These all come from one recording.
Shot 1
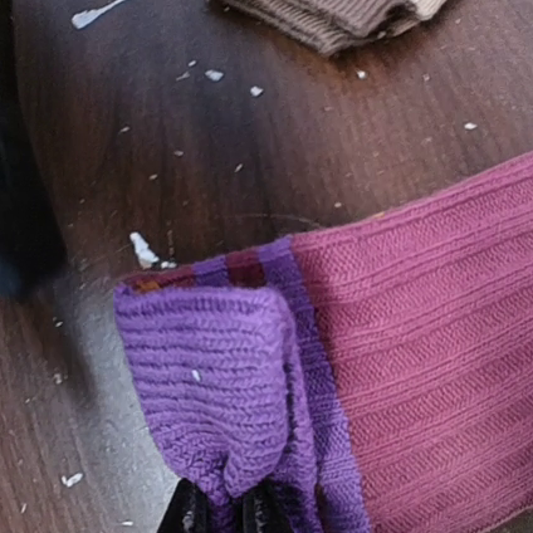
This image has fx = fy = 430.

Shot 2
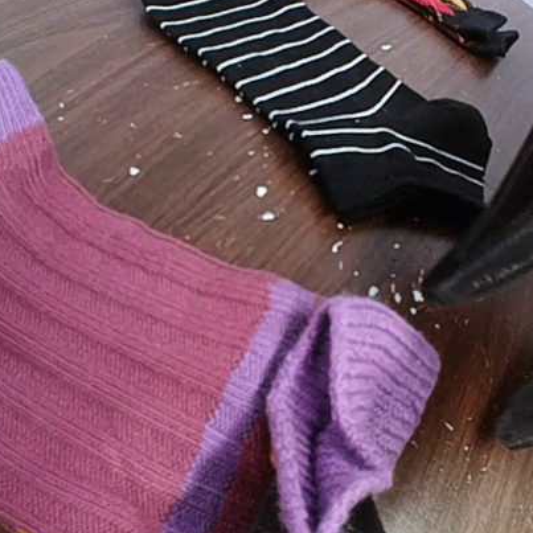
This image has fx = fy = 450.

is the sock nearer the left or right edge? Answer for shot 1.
right

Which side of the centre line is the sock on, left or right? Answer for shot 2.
left

